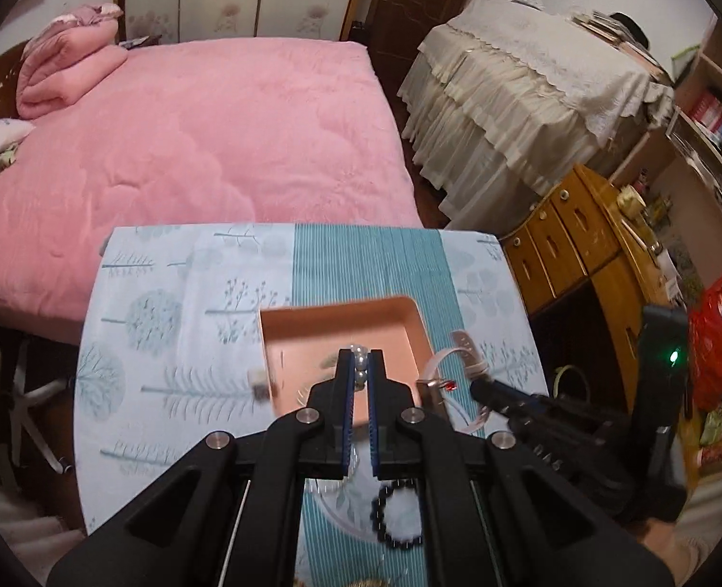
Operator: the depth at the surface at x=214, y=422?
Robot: 26.6 centimetres
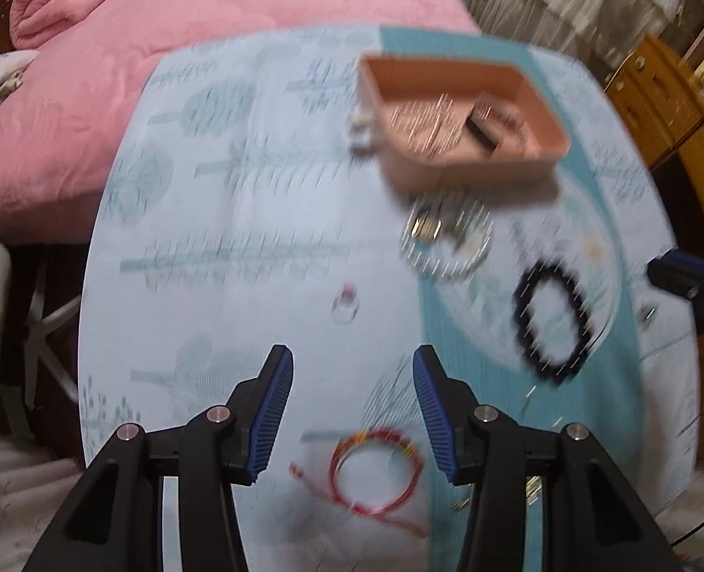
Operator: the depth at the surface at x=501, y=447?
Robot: 6.5 centimetres
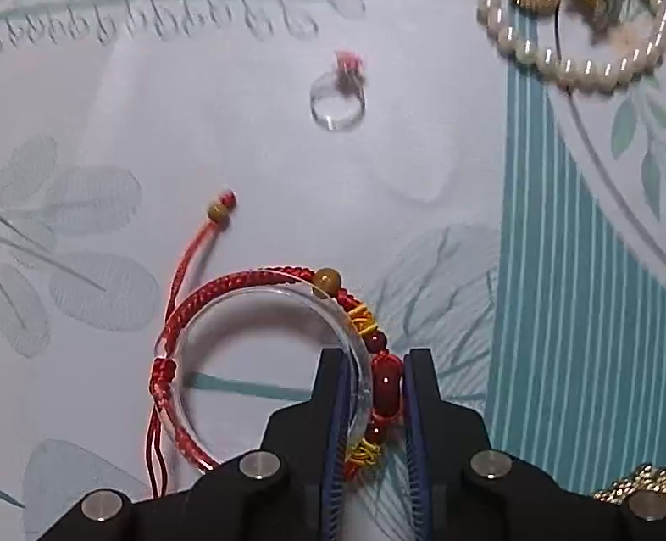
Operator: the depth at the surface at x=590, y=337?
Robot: 14.5 centimetres
